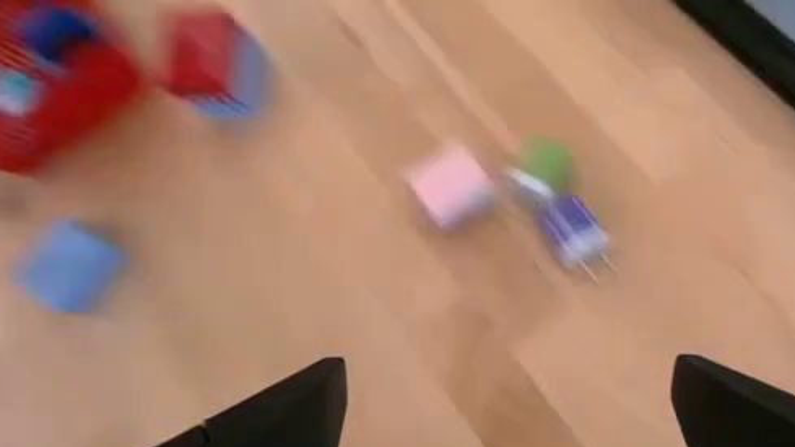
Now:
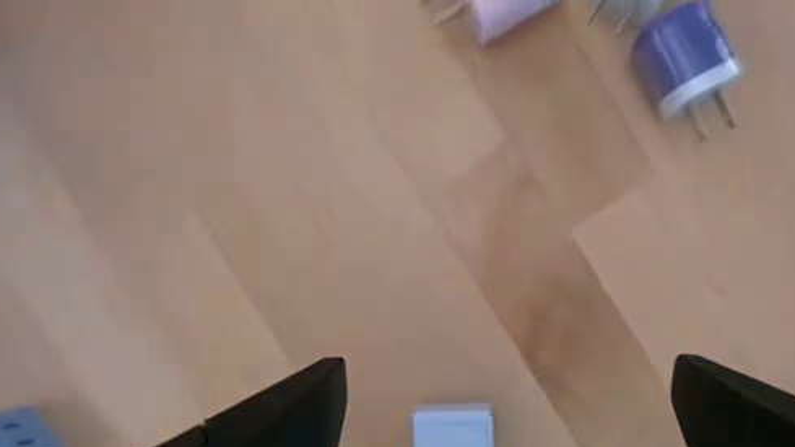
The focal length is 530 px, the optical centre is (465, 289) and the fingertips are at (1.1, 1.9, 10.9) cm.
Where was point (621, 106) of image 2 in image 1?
[541, 267]
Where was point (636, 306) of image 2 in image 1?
[571, 410]
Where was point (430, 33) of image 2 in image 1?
[408, 228]
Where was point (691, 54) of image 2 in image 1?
[570, 222]
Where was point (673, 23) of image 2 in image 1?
[557, 210]
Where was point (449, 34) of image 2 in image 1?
[420, 229]
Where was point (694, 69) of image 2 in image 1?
[574, 230]
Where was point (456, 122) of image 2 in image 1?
[428, 285]
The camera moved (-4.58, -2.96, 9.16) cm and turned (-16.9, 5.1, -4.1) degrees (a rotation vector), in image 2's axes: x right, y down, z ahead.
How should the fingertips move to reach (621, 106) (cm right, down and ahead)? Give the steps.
Match in image 1: (541, 267)
Lens distortion: small
Corrected for the turn = (541, 267) rotated by (16.9, -5.1, 4.1) degrees = (503, 109)
Disparity in x = 503 − 621 = -118 px
Pixels from centre = 503 − 465 = 38 px
Depth = (focal length × move right − pixels from centre × move ahead) / disparity = (530 × (-4.58) − 38 × 9.16) / (-118) = (-2427.4 − 348.08) / (-118) = -2775.48 / (-118) = 23.5 cm
Right of the camera = (x − centre x) × depth / focal length = (621 − 465) × 23.5 / 530 = 6.9 cm
Down from the camera = (y − centre y) × depth / focal length = (106 − 289) × 23.5 / 530 = -8.1 cm
Offset = (right, down, depth) − fingertips = (6.9, -8.1, 23.5) − (1.1, 1.9, 10.9) = (5.8, -10.0, 12.6) cm
Between the fingers? no
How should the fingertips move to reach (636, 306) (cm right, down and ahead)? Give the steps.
Match in image 1: (571, 410)
Lens distortion: small
Corrected for the turn = (571, 410) rotated by (16.9, -5.1, 4.1) degrees = (517, 256)
Disparity in x = 517 − 636 = -119 px
Pixels from centre = 517 − 465 = 52 px
Depth = (focal length × move right − pixels from centre × move ahead) / disparity = (530 × (-4.58) − 52 × 9.16) / (-119) = (-2427.4 − 476.32) / (-119) = -2903.72 / (-119) = 24.4 cm
Right of the camera = (x − centre x) × depth / focal length = (636 − 465) × 24.4 / 530 = 7.9 cm
Down from the camera = (y − centre y) × depth / focal length = (306 − 289) × 24.4 / 530 = 0.8 cm
Offset = (right, down, depth) − fingertips = (7.9, 0.8, 24.4) − (1.1, 1.9, 10.9) = (6.8, -1.1, 13.5) cm
Between the fingers? no
